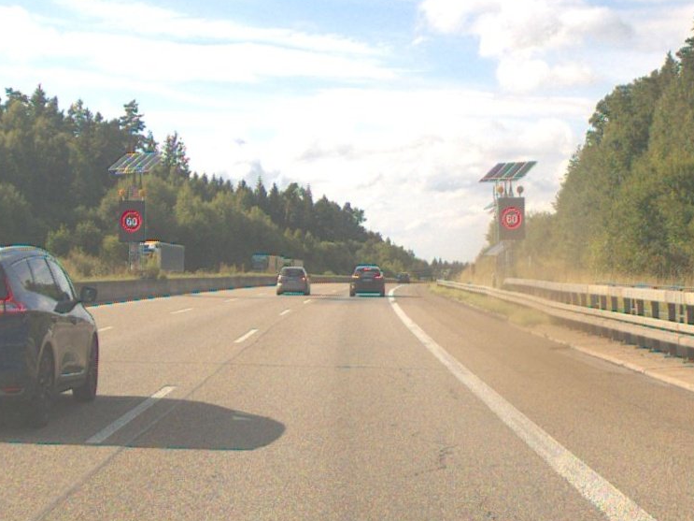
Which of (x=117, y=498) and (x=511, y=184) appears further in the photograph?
(x=511, y=184)

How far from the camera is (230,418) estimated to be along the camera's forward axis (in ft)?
51.0

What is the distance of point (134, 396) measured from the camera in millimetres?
17881

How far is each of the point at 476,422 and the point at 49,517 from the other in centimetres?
696

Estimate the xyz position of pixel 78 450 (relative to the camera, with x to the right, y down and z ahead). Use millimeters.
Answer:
(-2241, 1509, 12630)

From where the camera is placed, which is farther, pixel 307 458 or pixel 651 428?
pixel 651 428

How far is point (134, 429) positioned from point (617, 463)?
4.66 m

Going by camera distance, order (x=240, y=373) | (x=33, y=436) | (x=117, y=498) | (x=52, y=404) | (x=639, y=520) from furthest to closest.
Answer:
(x=240, y=373) → (x=52, y=404) → (x=33, y=436) → (x=117, y=498) → (x=639, y=520)

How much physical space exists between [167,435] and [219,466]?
2122mm

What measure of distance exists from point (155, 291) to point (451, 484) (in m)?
69.3

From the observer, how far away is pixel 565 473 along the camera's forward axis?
453 inches

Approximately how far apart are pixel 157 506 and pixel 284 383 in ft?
34.2

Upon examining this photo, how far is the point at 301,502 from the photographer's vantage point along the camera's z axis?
994 centimetres

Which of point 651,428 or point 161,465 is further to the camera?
point 651,428

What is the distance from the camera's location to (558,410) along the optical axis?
1671 cm

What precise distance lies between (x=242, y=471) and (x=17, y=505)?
2222 mm

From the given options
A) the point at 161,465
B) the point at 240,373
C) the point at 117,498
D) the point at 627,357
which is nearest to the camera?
the point at 117,498

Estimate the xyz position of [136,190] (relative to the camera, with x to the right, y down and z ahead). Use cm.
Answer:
(-1099, -348, 7905)

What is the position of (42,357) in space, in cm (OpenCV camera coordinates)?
(-278, 84, 1379)

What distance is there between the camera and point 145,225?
258 ft

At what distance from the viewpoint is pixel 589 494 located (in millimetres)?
10493

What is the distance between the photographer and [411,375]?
21.7m

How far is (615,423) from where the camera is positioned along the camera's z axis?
15622 mm
